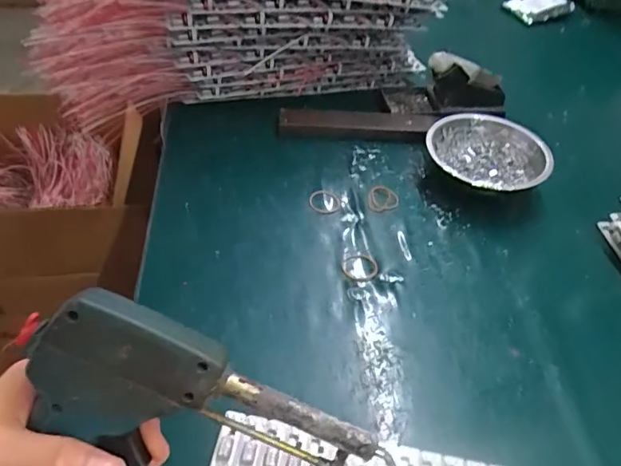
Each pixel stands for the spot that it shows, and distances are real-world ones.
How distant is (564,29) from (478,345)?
721 mm

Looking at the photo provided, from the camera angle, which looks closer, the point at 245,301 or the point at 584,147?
the point at 245,301

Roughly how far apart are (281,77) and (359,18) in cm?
11.3

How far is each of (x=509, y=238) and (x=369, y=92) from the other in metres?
0.293

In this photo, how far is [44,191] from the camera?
104.8 cm

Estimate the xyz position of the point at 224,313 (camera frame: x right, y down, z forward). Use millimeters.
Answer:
(-70, 65, 416)

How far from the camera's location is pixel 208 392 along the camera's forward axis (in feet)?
0.788

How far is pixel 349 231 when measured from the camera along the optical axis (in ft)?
1.598

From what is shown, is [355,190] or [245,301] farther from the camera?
[355,190]

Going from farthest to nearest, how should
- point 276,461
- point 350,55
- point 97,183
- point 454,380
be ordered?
1. point 97,183
2. point 350,55
3. point 454,380
4. point 276,461

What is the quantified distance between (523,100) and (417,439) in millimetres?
783

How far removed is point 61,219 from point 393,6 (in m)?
0.548

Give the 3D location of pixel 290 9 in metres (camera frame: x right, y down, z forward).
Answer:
(-0.021, -0.239, 0.543)

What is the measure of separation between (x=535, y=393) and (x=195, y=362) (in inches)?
10.76

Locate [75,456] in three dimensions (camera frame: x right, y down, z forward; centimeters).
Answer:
(-10.7, 10.2, 23.2)

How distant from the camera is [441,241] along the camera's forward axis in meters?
0.491

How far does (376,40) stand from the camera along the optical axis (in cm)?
60.9

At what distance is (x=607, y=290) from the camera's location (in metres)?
0.456

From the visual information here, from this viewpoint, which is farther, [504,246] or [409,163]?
[409,163]

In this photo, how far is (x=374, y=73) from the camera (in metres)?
0.658

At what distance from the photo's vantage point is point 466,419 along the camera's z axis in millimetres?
362

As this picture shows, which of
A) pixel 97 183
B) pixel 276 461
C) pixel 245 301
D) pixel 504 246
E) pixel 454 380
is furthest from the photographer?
pixel 97 183

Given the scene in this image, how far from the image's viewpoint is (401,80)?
2.240 ft
